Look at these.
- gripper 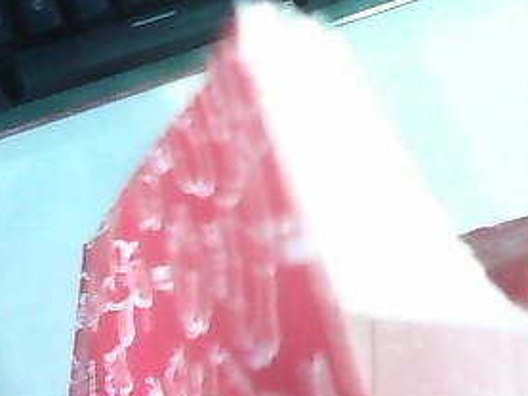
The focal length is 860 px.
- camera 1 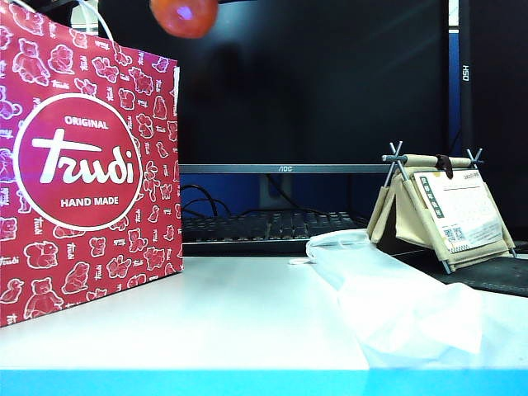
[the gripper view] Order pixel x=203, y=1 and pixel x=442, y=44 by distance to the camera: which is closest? Should be pixel x=203, y=1.
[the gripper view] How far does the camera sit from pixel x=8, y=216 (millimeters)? It's about 343 millimeters away.
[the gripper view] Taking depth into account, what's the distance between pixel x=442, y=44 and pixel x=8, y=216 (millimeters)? Roughly 206 millimeters in a straight line.
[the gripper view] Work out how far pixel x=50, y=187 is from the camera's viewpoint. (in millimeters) 348 millimeters, roughly.
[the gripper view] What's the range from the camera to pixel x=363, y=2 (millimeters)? Roughly 363 millimeters from the viewpoint.
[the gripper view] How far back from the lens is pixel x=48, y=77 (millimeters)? Pixel x=48, y=77 sits about 321 millimeters away.
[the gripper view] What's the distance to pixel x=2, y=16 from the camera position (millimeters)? 318 millimeters, roughly.
